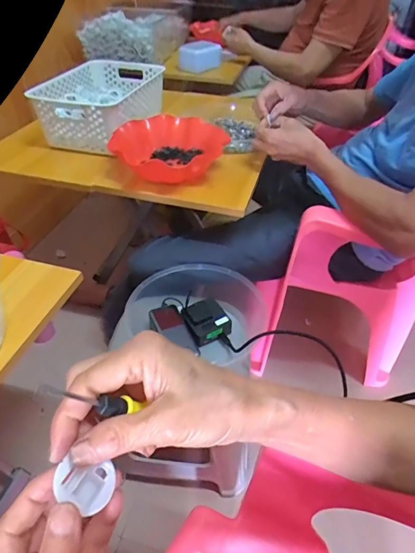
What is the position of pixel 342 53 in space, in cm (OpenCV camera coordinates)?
(43.0, -71.3, 120.7)

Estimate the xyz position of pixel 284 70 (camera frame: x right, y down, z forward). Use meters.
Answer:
(0.255, -0.685, 1.258)

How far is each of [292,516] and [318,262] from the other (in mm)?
449

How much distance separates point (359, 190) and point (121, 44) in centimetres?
106.0

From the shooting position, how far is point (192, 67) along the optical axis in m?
1.374

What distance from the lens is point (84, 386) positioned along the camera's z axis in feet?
0.678

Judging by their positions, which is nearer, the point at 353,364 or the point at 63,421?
the point at 63,421

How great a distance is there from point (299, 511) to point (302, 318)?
678mm

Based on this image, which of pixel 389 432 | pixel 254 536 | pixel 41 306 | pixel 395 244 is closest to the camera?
pixel 389 432

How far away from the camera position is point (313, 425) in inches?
9.93

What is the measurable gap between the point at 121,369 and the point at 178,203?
525 mm

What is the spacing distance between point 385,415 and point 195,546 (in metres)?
0.320

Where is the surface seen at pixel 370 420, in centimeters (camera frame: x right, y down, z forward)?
(11.9, 10.6, 27.8)

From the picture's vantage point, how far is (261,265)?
2.497 feet

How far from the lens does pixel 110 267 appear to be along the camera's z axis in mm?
1153

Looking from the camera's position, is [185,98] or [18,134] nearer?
[18,134]

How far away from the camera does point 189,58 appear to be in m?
1.351

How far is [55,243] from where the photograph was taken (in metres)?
1.314

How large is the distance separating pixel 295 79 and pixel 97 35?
0.691m

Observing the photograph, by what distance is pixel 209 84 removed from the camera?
1.358 m

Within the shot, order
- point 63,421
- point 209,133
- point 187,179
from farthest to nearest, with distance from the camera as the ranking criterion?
point 209,133 → point 187,179 → point 63,421

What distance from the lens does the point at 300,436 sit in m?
0.255
